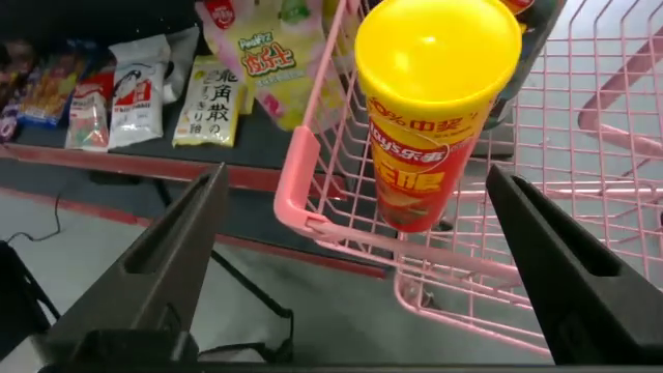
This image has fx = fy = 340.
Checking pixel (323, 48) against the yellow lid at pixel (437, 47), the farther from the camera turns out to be pixel (323, 48).
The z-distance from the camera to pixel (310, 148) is ten inches.
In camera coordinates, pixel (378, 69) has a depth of five inches.
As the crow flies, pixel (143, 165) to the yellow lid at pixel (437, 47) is twenty-six inches.
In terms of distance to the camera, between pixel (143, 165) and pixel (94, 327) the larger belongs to pixel (143, 165).
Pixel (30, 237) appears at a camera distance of fifty-four inches.
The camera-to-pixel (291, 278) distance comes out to thirty-nine inches.
